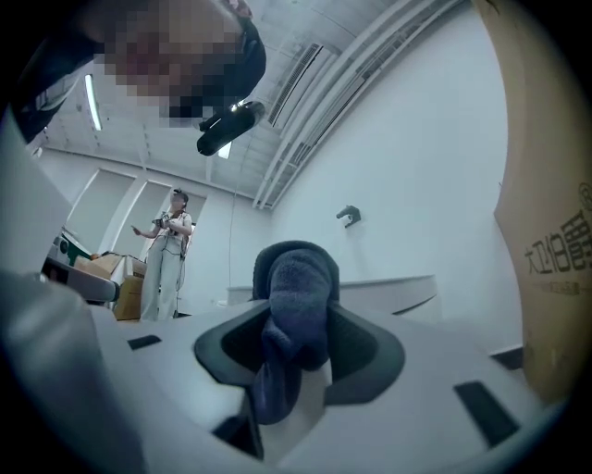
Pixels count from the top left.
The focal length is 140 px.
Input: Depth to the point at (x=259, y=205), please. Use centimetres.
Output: 321.8 centimetres.
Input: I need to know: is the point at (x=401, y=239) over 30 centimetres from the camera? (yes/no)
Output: Yes.
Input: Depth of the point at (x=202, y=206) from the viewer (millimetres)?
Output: 2659 millimetres.
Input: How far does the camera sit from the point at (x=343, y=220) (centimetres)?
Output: 103.5 centimetres.
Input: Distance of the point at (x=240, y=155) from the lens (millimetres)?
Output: 2309 millimetres.
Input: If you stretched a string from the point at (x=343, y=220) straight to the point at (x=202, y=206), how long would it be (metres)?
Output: 3.009 metres.
